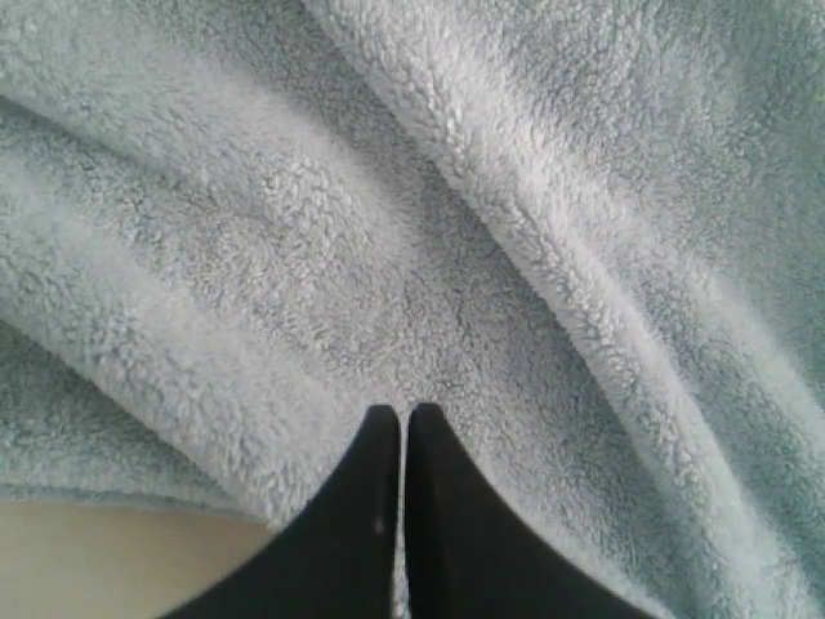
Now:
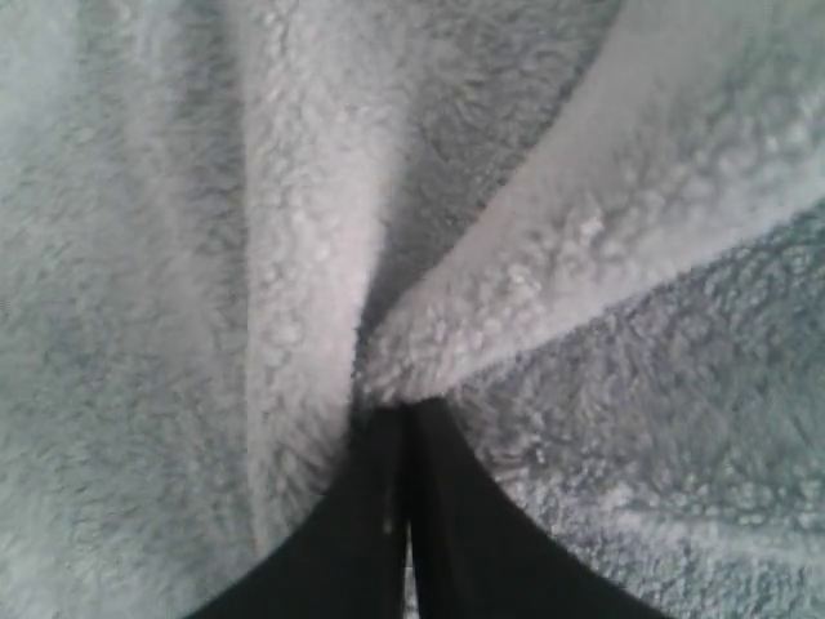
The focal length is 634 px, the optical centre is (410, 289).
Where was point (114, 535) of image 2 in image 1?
out of view
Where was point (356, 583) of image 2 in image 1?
on the gripper
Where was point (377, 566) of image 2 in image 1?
on the gripper
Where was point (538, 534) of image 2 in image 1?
on the gripper
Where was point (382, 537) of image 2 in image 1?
on the gripper
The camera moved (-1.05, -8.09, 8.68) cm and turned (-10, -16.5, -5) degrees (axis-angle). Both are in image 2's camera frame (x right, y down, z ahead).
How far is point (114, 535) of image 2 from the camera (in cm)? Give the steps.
In image 1: out of view, so can't triangulate
Depth ≈ 12.7 cm
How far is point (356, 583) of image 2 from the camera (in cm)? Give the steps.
In image 1: it moves with the camera, so can't triangulate
Depth ≈ 6.4 cm
